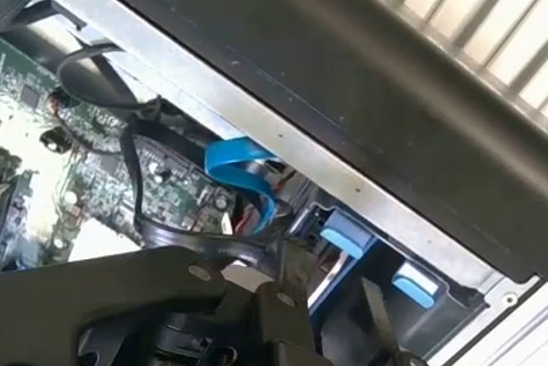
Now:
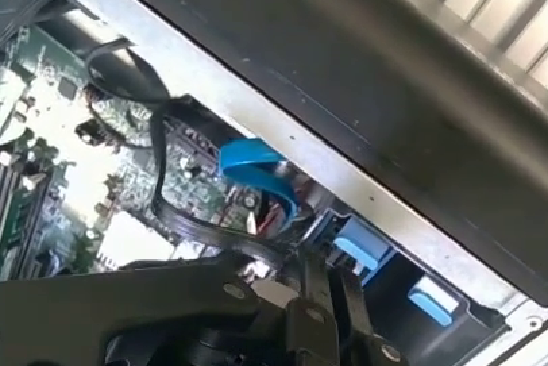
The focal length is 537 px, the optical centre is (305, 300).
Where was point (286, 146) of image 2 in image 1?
[275, 143]
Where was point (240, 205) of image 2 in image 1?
[212, 208]
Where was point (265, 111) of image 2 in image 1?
[254, 110]
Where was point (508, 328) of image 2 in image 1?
[486, 306]
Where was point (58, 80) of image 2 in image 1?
[20, 88]
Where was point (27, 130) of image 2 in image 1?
out of view
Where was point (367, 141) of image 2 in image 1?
[353, 135]
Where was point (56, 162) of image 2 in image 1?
[19, 172]
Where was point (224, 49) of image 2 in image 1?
[213, 52]
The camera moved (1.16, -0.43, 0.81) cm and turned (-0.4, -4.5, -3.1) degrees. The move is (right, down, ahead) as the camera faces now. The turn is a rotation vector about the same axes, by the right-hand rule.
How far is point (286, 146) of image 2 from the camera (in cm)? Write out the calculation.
Match in image 1: (275, 143)
Lens distortion: small
Without the rotation = (275, 143) rotated by (0.4, 4.5, 3.1) degrees = (326, 139)
Disparity in x = 326 - 286 = 40 px
Pixels from centre = 326 - 305 = 21 px
Depth = (focal length * move right - pixels from centre * move ahead) / disparity = (537 * 1.16 - 21 * 0.81) / 40 = (622.92 - 17.01) / 40 = 605.91 / 40 = 15.1 cm
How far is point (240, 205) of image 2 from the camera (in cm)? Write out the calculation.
Match in image 1: (212, 208)
Lens distortion: small
Without the rotation = (212, 208) rotated by (0.4, 4.5, 3.1) degrees = (260, 201)
Disparity in x = 260 - 240 = 20 px
Pixels from centre = 260 - 305 = -45 px
Depth = (focal length * move right - pixels from centre * move ahead) / disparity = (537 * 1.16 - (-45) * 0.81) / 20 = (622.92 - (-36.45)) / 20 = 659.37 / 20 = 33.0 cm
